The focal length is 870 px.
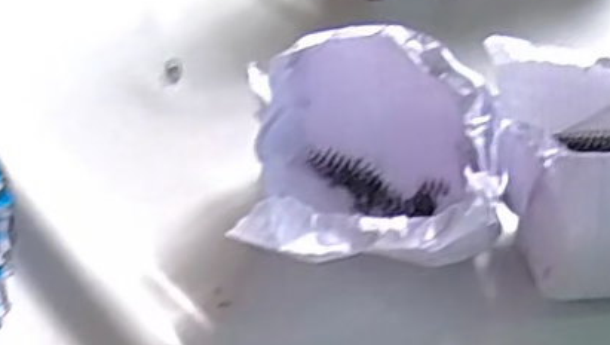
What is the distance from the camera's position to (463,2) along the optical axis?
1.056 metres

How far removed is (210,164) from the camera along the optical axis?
2.442 ft

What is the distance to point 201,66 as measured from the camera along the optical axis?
0.873 meters

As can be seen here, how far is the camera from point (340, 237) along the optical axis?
573 millimetres

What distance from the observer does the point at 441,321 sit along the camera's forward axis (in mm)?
611

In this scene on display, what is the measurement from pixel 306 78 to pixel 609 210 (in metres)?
0.277

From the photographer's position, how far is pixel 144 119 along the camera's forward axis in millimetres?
787

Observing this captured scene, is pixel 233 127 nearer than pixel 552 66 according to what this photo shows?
No

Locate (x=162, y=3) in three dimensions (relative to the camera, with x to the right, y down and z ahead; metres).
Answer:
(-0.158, -0.190, 0.996)

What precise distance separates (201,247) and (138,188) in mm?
86

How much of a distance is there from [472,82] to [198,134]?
261 millimetres

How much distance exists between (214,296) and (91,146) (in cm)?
19.7

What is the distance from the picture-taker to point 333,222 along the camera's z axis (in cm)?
57.9

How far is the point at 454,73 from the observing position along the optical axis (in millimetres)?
633

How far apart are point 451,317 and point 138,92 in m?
0.372

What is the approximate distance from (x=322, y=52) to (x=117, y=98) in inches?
8.08

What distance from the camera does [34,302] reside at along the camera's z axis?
60.8 cm

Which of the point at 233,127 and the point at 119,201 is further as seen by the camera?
the point at 233,127

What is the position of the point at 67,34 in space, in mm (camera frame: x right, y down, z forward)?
(-231, -137, 894)

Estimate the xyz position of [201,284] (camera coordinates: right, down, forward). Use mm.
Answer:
(-69, 75, 627)
